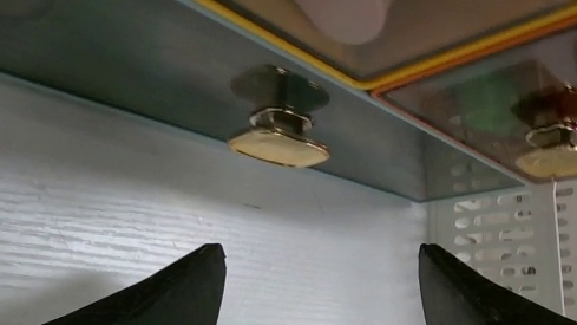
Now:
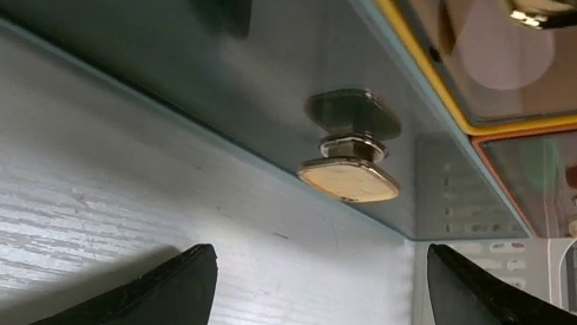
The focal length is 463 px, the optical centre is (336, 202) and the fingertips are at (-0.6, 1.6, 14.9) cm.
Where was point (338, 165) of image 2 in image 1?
[259, 134]
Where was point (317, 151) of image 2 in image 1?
[247, 125]
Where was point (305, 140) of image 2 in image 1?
[238, 116]
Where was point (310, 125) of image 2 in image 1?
[242, 104]
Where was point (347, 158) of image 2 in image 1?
[265, 128]
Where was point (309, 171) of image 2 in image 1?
[236, 142]
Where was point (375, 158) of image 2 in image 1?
[304, 126]
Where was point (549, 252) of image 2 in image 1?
[555, 199]
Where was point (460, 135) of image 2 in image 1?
[358, 92]
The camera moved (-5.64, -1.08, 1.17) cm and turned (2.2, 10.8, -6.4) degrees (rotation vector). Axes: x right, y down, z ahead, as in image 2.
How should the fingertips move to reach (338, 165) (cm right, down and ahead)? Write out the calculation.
Same point in image 1: (259, 134)
Lens distortion: small
With the camera's turn undone = (259, 134) rotated by (-2.2, -10.8, 6.4) degrees = (174, 136)
Parallax in x = 174 - 338 = -164 px
Pixels from centre = 174 - 336 = -162 px
Depth = (focal length * move right - pixels from centre * move ahead) / parallax = (463 * (-5.64) - (-162) * 1.17) / (-164) = (-2611.32 - (-189.54)) / (-164) = -2421.78 / (-164) = 14.8 cm
Right of the camera = (x - centre x) * depth / focal length = (338 - 336) * 14.8 / 463 = 0.1 cm
Down from the camera = (y - centre y) * depth / focal length = (165 - 202) * 14.8 / 463 = -1.2 cm
From the fingertips = (right, down, depth) - fingertips = (0.1, -1.2, 14.8) - (-0.6, 1.6, 14.9) = (0.7, -2.8, -0.1) cm
Between the fingers? no
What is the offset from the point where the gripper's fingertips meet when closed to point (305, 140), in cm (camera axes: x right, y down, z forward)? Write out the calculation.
Same point in image 1: (238, 116)
Lens distortion: small
With the camera's turn undone = (238, 116) rotated by (-2.2, -10.8, 6.4) degrees = (153, 114)
Parallax in x = 153 - 305 = -152 px
Pixels from centre = 153 - 336 = -183 px
Depth = (focal length * move right - pixels from centre * move ahead) / parallax = (463 * (-5.64) - (-183) * 1.17) / (-152) = (-2611.32 - (-214.11)) / (-152) = -2397.21 / (-152) = 15.8 cm
Right of the camera = (x - centre x) * depth / focal length = (305 - 336) * 15.8 / 463 = -1.1 cm
Down from the camera = (y - centre y) * depth / focal length = (140 - 202) * 15.8 / 463 = -2.1 cm
From the fingertips = (right, down, depth) - fingertips = (-1.1, -2.1, 15.8) - (-0.6, 1.6, 14.9) = (-0.5, -3.7, 0.9) cm
Between the fingers? no
